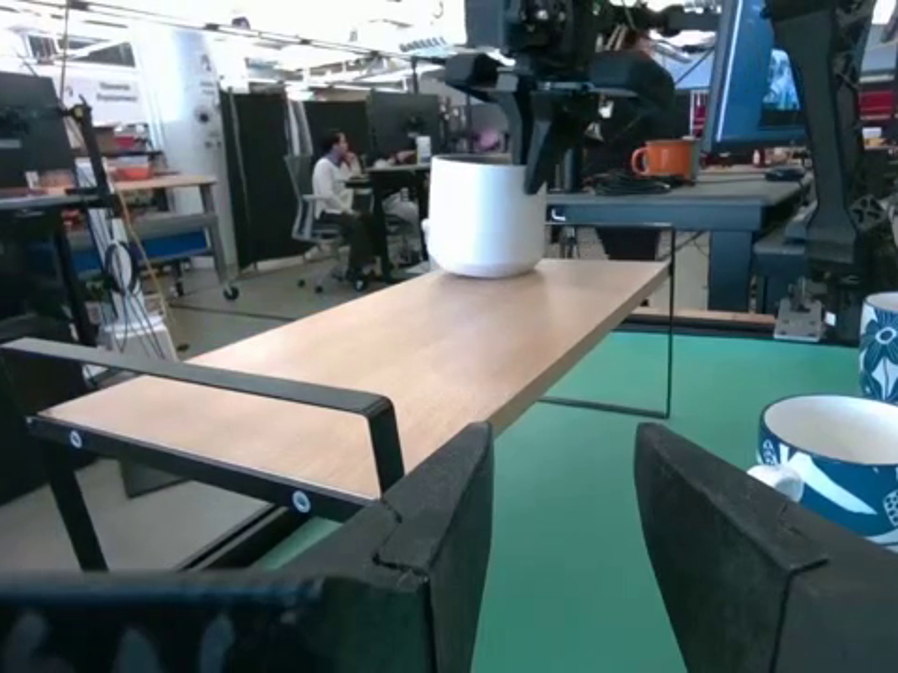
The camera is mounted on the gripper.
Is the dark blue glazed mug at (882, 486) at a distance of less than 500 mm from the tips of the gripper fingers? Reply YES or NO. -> YES
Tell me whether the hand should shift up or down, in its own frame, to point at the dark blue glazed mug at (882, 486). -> down
